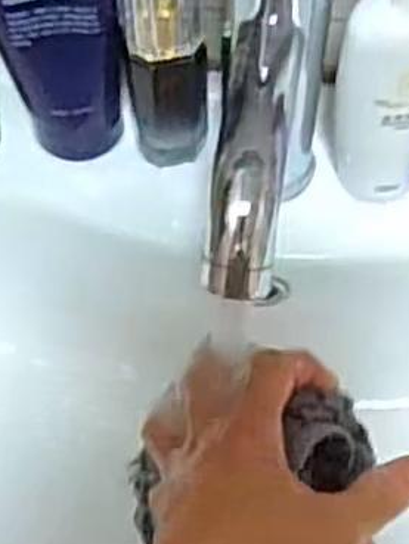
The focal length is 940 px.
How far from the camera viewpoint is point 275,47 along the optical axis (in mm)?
375

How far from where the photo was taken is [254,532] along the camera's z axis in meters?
0.300

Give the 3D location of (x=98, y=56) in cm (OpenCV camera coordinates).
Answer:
(-4.8, -9.7, 44.5)

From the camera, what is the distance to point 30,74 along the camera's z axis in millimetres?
440

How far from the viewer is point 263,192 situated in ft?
1.164

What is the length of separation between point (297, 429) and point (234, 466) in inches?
1.41

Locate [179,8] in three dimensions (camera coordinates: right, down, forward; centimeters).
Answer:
(-1.0, -10.6, 39.8)

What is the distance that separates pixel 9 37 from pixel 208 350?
16.1 cm

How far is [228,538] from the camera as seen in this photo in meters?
0.298

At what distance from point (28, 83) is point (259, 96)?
12.8 centimetres

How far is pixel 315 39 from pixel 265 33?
28 mm

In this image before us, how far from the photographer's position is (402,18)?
38.0 cm

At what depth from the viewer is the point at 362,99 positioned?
413 millimetres

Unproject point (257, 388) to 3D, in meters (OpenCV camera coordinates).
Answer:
(0.020, 0.043, 0.343)

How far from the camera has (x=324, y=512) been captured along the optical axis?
1.026 ft

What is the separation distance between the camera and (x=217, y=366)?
36.8 centimetres
